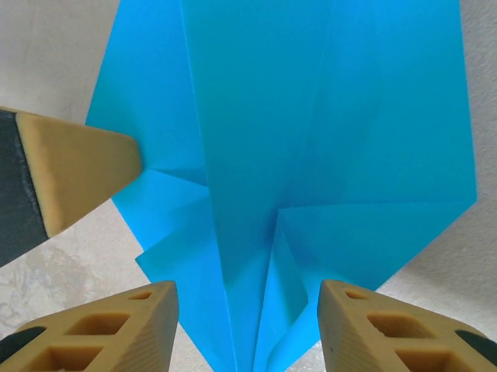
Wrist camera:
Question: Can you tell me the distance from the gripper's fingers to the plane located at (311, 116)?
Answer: 63mm

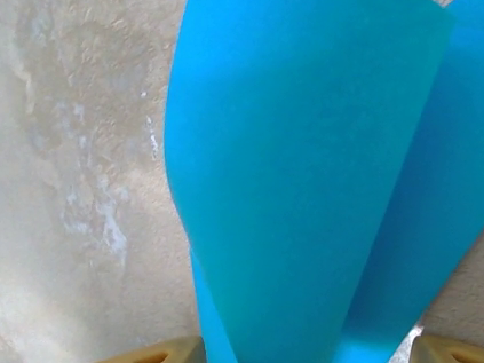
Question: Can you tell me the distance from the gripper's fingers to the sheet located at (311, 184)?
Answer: 40mm

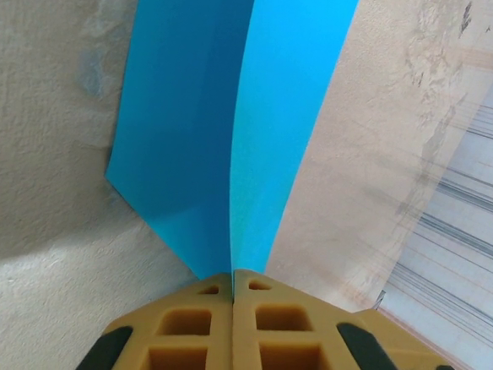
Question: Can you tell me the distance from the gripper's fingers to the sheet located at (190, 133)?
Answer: 46mm

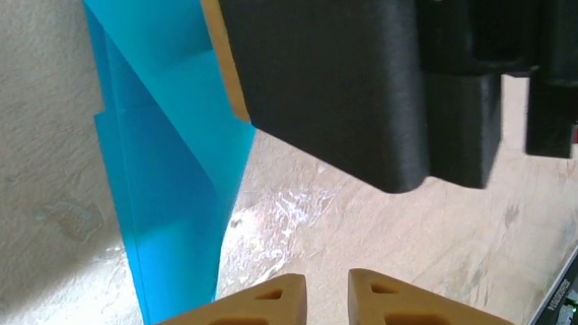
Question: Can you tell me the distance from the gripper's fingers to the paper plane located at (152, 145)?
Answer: 59mm

